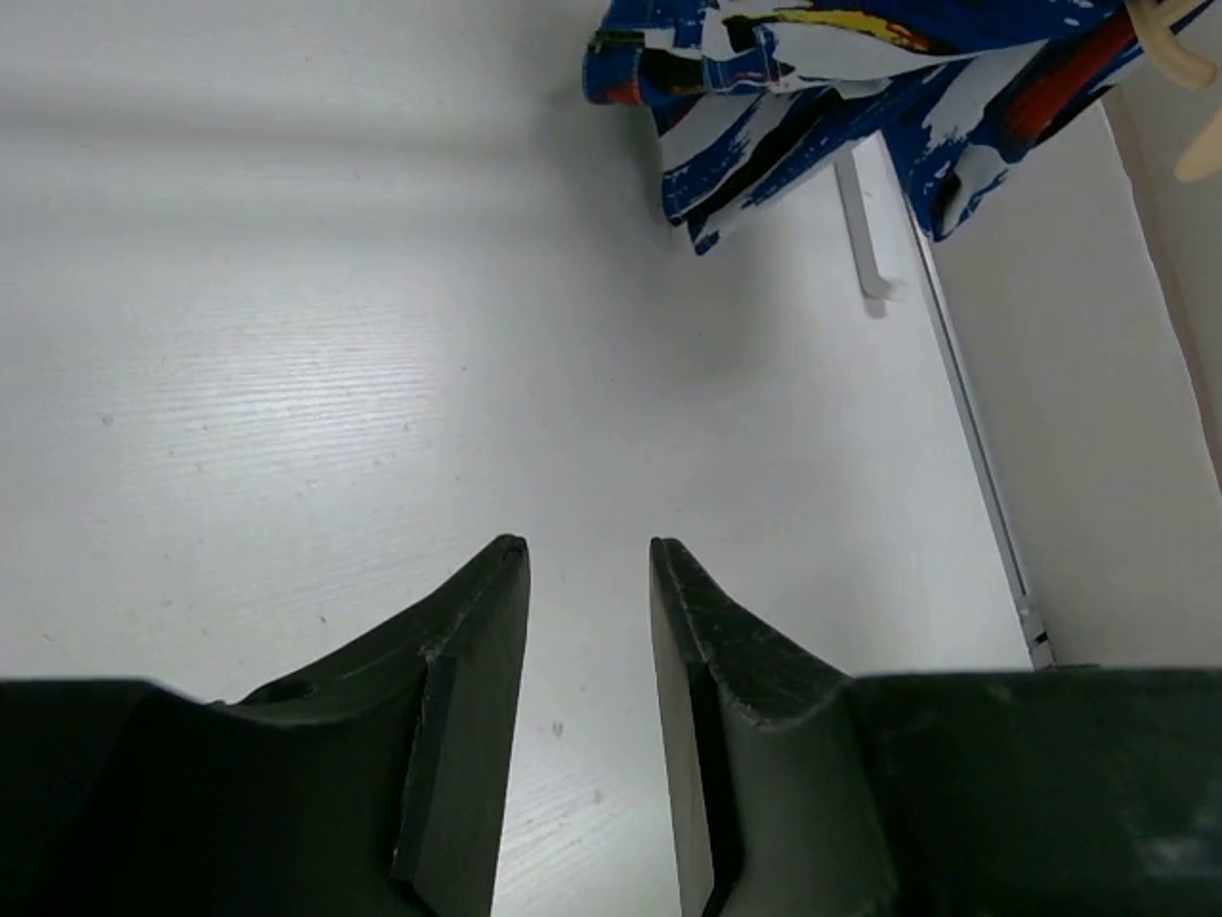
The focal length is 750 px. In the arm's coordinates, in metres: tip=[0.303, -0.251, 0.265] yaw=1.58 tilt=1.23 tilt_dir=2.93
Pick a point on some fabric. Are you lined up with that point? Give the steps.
Fabric: at (757, 86)
Going straight down, the gripper lands at: (324, 628)
Error right in the image ≈ 0.156 m
Error up in the image ≈ 0.271 m
Image right, in the arm's axes = (cos(yaw), sin(yaw)) = (cos(1.58), sin(1.58)) = (-0.009, 1.000)
Image up, in the arm's axes = (-sin(yaw), cos(yaw)) = (-1.000, -0.009)
Move = error right * image right + error up * image up = 0.156 * (-0.009, 1.000) + 0.271 * (-1.000, -0.009) = (-0.272, 0.154) m
New position = tip + move = (0.303, -0.251) + (-0.272, 0.154) = (0.031, -0.097) m
Distance to move = sqrt((-0.272)^2 + 0.154^2) = 0.313 m
Lined up (within 0.02 m)? 0.313 >= 0.02, so no
